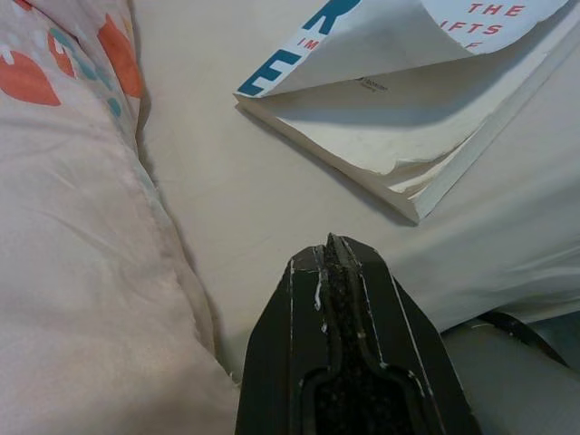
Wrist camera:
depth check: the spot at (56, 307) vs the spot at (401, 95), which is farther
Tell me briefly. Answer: The spot at (401, 95) is deeper.
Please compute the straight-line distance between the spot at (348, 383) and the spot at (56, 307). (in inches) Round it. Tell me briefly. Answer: Approximately 3 in.
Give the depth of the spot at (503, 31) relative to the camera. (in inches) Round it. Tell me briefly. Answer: I'd estimate 6 in.
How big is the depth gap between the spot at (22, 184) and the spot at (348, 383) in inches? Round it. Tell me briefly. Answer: It's 2 in deeper.
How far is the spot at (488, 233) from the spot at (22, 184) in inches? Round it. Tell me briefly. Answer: It comes to 7 in.
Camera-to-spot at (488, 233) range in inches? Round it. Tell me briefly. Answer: The camera is 6 in from the spot at (488, 233).
